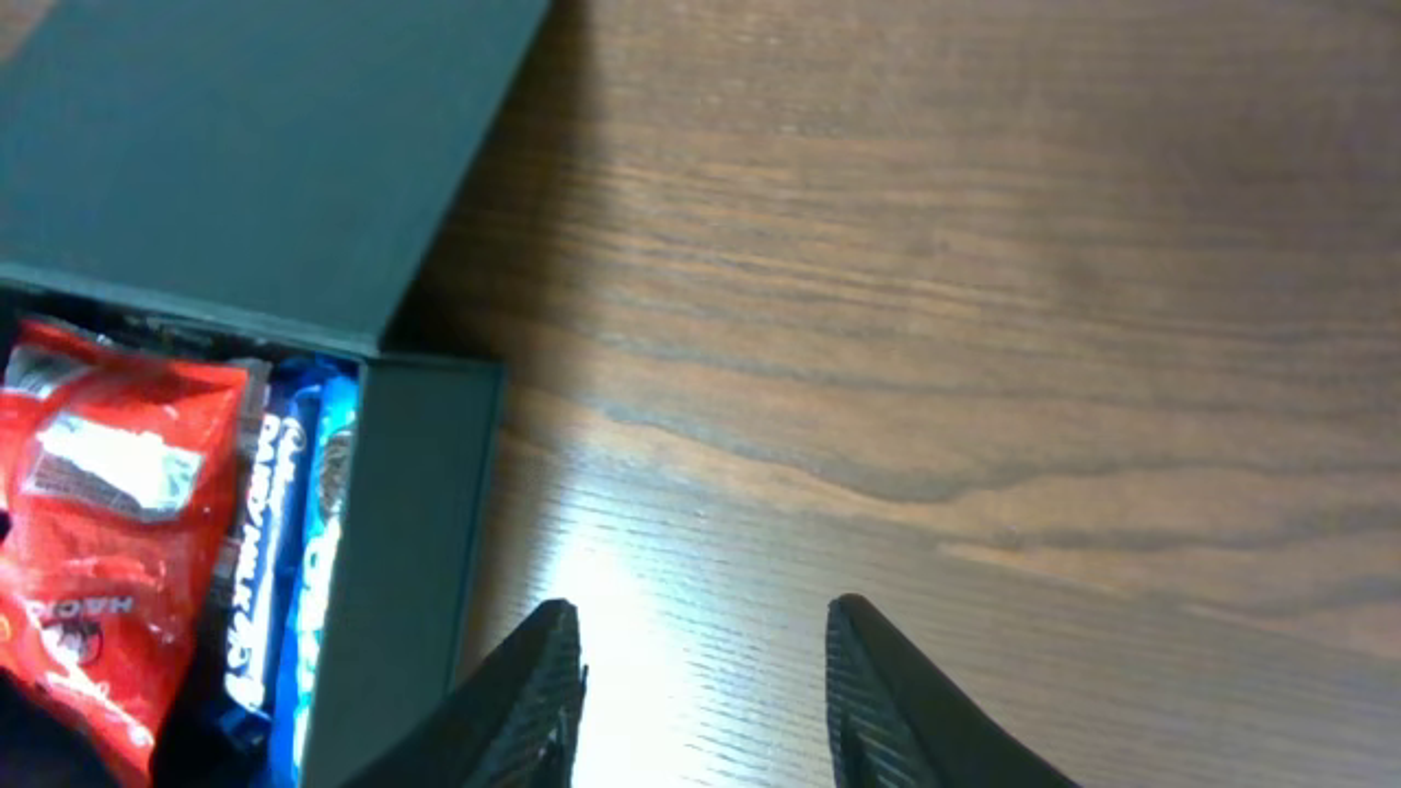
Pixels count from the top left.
Input: Compute the position of the lid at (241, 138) relative to the camera in centimeters. Axis convention: x right, y down, z forward.
Output: (-15.1, -8.4, 23.5)
Input: Roughly where is the blue packet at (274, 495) relative to the camera, in centimeters? Use x right, y down, z forward for the axes and give x, y, z.
Output: (-15.0, 3.8, 25.2)
